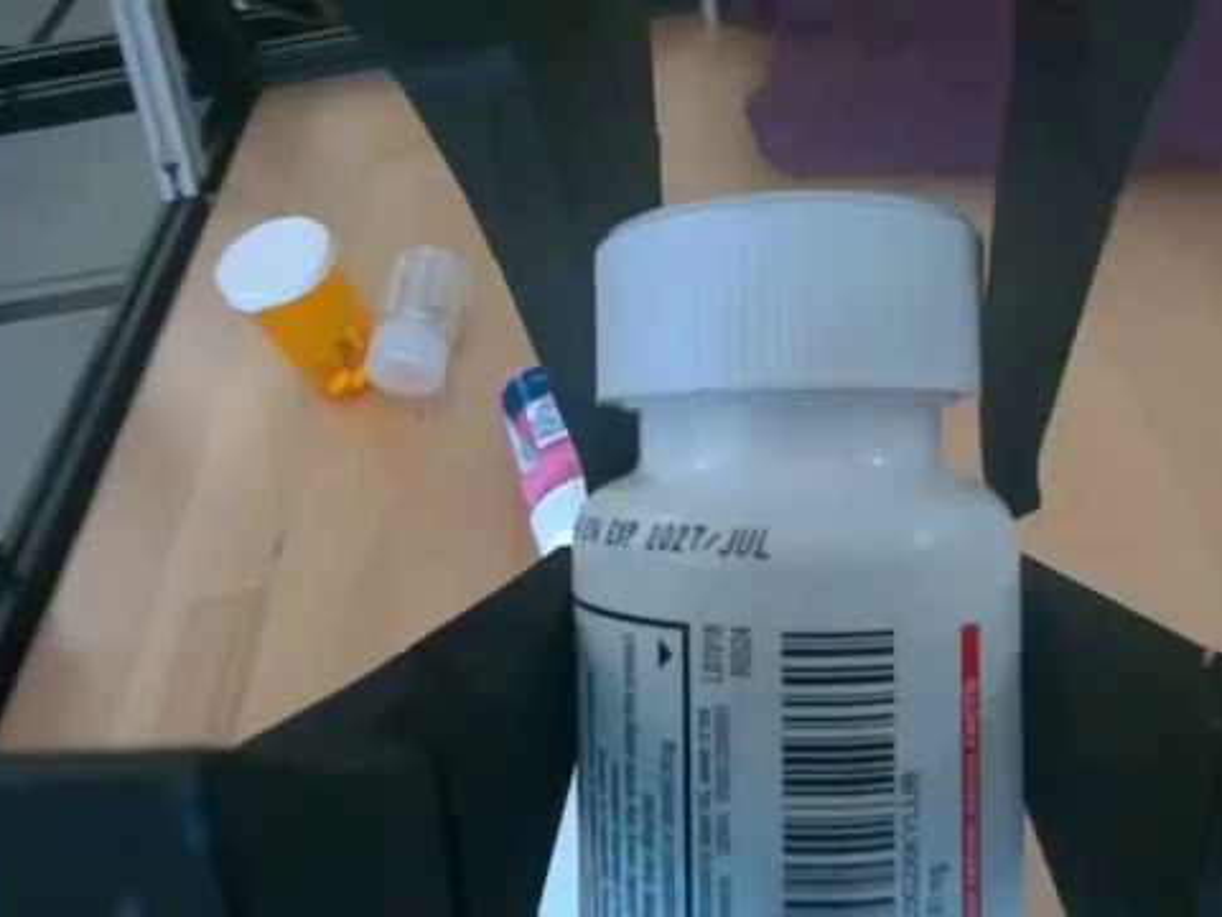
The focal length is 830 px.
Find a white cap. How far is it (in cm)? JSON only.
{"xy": [770, 291], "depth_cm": 7.8}
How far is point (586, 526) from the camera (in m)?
0.087
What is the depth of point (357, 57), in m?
0.512
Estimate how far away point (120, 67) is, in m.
0.522
